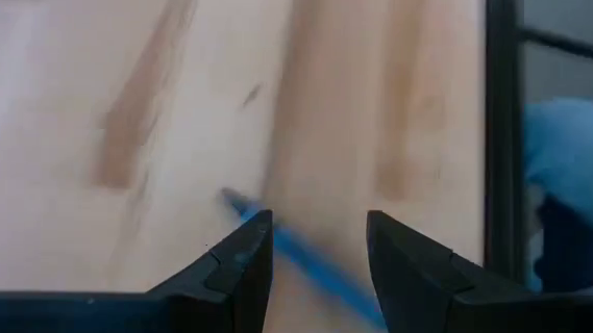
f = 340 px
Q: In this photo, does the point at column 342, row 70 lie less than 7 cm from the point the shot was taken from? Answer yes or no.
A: No.
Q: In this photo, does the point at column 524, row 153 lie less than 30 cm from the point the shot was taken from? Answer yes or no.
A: Yes.
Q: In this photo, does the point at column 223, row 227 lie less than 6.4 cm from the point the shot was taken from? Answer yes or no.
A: No.
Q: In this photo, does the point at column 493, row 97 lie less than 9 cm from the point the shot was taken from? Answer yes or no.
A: No.
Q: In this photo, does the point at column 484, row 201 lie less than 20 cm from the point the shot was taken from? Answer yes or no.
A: Yes.
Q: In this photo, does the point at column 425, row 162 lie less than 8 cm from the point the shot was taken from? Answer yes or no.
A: No.
